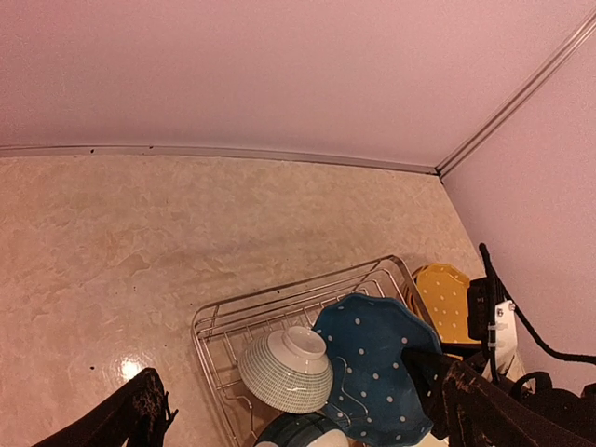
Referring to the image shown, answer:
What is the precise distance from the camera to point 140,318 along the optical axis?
1.198ft

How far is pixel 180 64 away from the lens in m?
0.408

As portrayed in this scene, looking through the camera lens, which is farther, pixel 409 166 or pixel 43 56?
pixel 409 166

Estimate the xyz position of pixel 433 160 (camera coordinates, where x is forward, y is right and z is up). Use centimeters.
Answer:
(88.1, 38.7, 18.3)

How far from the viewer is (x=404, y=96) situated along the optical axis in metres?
0.603

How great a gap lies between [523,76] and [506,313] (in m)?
0.694

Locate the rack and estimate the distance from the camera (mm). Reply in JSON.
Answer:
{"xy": [280, 297], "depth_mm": 468}

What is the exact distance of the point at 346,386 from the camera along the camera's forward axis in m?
0.348

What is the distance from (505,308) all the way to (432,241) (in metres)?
0.487

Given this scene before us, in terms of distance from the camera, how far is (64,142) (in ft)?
1.448

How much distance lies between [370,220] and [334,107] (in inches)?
8.98

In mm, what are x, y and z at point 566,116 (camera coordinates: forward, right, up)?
(576, 643, 258)

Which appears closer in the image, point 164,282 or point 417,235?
point 164,282

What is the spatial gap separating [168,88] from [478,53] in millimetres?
578

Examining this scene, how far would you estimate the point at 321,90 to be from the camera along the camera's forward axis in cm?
53.8

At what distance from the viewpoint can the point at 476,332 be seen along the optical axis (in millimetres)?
242

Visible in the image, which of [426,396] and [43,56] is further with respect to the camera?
[43,56]

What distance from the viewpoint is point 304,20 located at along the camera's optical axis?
402 millimetres
